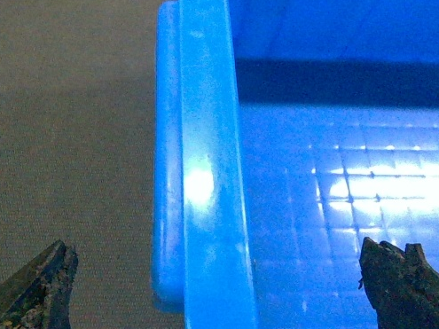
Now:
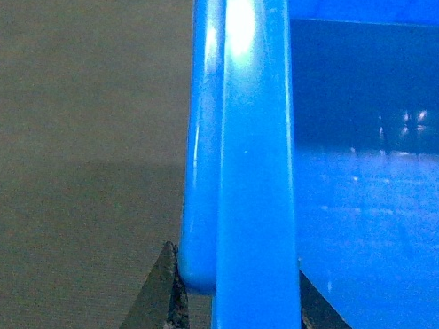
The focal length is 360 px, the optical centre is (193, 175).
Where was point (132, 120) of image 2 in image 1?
[86, 5]
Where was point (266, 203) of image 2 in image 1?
moved
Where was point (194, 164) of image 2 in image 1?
moved
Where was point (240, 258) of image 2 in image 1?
moved
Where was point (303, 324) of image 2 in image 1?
on the gripper
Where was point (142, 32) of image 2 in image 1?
out of view
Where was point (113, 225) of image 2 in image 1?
[66, 141]
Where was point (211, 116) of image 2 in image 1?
moved
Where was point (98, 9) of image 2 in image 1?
out of view
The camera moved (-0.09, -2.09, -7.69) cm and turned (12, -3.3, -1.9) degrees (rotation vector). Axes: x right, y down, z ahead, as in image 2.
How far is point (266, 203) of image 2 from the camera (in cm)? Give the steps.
Same point in image 1: it moved, so can't triangulate
Estimated depth ≈ 6.8 cm
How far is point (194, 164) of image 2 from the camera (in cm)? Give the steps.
Same point in image 1: it moved, so can't triangulate
Estimated depth ≈ 7.4 cm
